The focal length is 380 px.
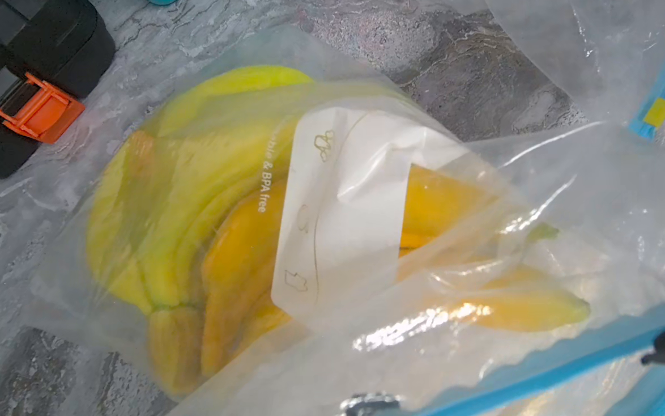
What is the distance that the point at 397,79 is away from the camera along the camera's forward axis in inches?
11.25

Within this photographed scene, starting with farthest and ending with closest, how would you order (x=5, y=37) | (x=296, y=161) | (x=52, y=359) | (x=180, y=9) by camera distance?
(x=180, y=9) > (x=52, y=359) > (x=5, y=37) > (x=296, y=161)

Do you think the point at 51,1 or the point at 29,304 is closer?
the point at 51,1

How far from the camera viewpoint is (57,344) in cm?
27.7

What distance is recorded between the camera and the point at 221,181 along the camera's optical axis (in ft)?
0.633

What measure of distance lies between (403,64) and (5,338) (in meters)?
0.328

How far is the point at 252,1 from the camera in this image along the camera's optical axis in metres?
0.317

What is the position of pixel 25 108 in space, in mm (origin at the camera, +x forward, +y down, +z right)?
(274, -61, -198)

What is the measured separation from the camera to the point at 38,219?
29.9cm

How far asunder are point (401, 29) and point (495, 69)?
79mm

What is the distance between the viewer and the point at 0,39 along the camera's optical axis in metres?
0.247

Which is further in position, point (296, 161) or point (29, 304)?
point (29, 304)

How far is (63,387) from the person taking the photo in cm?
27.0

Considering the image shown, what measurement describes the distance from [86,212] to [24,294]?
0.207 ft

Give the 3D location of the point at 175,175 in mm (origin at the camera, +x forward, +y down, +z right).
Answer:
(206, -16, -78)

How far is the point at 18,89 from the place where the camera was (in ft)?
0.876

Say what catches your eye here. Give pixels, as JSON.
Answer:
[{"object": "zip-top bag", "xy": [606, 212]}]

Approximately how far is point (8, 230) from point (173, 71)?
0.156 m
